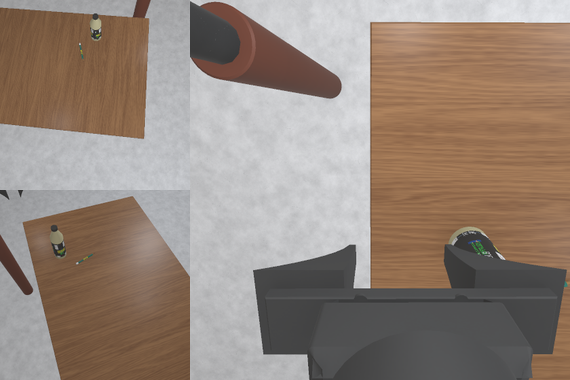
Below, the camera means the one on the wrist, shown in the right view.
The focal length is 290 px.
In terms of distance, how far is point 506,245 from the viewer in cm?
45.4

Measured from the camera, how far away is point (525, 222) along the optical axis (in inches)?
17.44

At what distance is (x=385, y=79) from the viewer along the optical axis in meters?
0.39

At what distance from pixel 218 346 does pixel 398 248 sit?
1409 mm

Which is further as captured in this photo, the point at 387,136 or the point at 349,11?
the point at 349,11

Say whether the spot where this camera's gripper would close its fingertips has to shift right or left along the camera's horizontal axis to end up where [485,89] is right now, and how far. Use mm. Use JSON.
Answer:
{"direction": "right", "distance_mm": 132}

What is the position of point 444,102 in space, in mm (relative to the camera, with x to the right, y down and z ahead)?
(89, -119, 399)

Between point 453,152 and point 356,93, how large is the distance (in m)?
0.75

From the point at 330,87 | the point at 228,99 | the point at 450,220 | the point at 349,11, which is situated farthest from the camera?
the point at 228,99

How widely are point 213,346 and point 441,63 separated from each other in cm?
163.3

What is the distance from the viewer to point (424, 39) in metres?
0.38

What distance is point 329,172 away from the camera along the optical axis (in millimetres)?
1162

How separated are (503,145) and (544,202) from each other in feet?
0.36

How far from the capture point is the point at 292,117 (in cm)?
110.8

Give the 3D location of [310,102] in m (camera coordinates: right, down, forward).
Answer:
(-0.263, -0.327, 1.092)

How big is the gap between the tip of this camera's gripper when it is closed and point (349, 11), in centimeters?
107.9

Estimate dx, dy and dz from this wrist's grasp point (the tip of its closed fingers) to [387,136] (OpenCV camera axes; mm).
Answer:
(0, -110, 259)

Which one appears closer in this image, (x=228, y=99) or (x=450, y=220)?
(x=450, y=220)

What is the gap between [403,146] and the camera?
1.367 ft

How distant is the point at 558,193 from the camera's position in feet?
1.41

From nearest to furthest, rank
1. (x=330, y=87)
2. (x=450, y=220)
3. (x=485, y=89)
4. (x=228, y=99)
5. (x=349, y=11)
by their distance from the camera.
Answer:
1. (x=485, y=89)
2. (x=450, y=220)
3. (x=330, y=87)
4. (x=349, y=11)
5. (x=228, y=99)

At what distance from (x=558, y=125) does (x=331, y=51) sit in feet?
2.84

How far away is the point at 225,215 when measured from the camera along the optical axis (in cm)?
122.2

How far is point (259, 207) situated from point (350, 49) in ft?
2.34

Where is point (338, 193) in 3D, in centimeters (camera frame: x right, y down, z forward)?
(-17.0, 1.5, 118.5)
